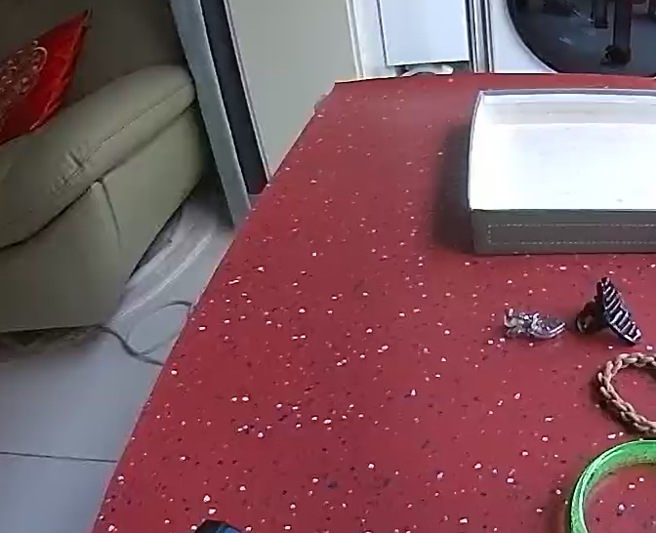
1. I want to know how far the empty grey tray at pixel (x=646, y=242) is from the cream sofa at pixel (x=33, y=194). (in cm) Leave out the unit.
100.2
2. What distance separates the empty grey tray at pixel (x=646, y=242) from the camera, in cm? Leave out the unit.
34.9
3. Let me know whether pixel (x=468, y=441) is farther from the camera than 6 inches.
yes
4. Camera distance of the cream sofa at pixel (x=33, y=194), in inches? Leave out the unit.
39.6
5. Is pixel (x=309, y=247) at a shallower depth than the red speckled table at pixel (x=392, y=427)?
no
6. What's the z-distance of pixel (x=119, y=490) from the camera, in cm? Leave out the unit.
31.1
